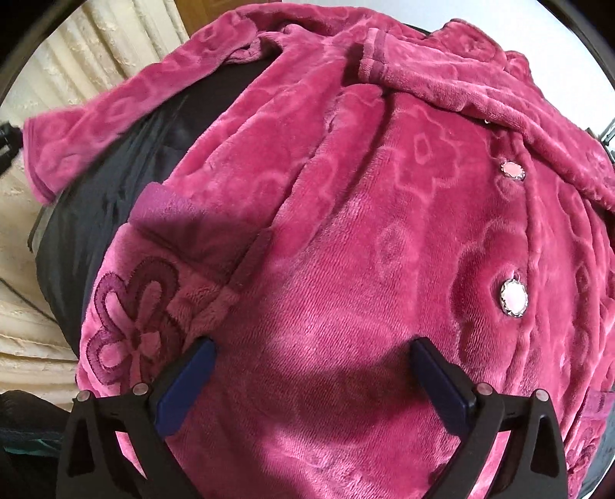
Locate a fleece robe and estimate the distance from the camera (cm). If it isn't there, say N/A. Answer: (346, 269), 9.9 cm
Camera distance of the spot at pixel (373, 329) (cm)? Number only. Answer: 9.5
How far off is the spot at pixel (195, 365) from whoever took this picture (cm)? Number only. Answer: 8.2
